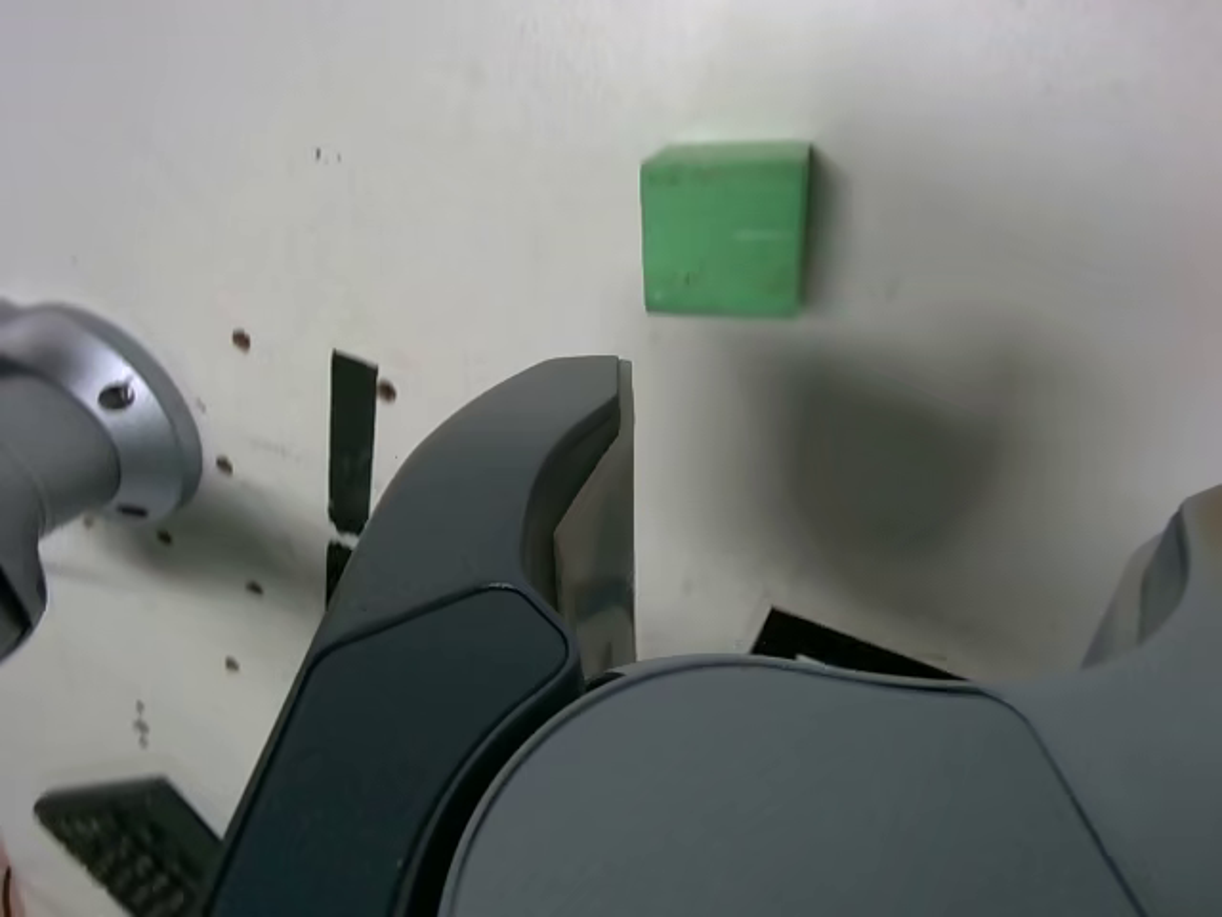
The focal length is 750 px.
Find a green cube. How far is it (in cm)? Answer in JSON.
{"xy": [722, 205], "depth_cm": 18.3}
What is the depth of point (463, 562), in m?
0.080
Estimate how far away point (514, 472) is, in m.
0.091
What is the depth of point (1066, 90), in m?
0.185
